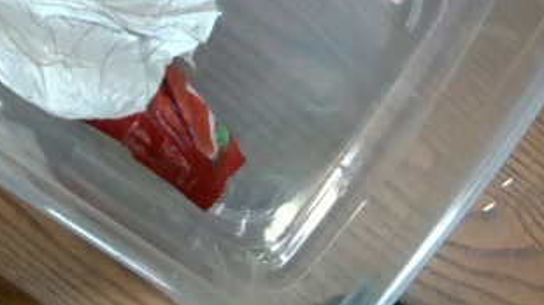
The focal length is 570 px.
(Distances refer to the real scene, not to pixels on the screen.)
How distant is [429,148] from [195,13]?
5.20 inches

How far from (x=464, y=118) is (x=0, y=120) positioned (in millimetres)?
210

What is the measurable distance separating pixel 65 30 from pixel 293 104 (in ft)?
0.351

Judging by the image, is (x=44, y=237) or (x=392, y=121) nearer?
(x=44, y=237)

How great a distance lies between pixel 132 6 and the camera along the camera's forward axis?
0.204 meters

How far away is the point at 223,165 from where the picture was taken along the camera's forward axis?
233 mm

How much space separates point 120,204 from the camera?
25.1 centimetres

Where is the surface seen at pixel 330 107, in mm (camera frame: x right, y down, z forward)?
(27, -20, 267)

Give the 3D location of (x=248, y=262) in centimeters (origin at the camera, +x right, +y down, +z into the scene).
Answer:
(-1.1, 5.1, 26.2)

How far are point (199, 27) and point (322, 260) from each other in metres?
0.124

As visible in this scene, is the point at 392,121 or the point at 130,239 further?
the point at 392,121

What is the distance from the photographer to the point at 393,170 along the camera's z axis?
274 millimetres

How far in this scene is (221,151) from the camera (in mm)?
237

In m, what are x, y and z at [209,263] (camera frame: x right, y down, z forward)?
(-0.029, 0.052, 0.260)

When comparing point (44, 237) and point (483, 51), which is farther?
point (483, 51)

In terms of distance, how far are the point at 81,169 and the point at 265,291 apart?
101 millimetres

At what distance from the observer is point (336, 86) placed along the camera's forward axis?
0.267 m

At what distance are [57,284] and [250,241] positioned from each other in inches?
3.57

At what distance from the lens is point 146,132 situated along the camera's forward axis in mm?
227

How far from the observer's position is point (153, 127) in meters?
0.227

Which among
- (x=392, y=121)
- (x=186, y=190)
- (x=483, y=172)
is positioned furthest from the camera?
(x=392, y=121)

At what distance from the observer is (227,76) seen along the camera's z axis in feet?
0.851

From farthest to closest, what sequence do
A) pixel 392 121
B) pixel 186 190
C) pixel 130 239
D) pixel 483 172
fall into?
pixel 392 121 > pixel 130 239 > pixel 186 190 > pixel 483 172
